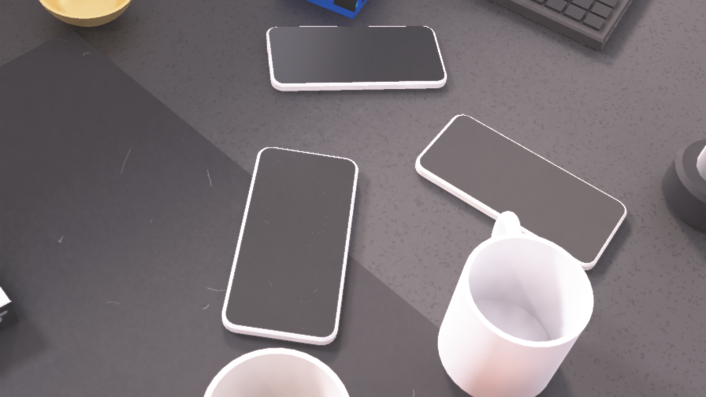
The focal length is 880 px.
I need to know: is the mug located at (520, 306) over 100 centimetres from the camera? no
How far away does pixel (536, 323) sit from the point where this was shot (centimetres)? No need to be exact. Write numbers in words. sixty-one centimetres
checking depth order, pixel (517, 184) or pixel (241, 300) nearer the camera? pixel (241, 300)
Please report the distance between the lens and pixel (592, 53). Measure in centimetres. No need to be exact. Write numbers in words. eighty centimetres
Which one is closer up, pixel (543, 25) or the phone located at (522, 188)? the phone located at (522, 188)
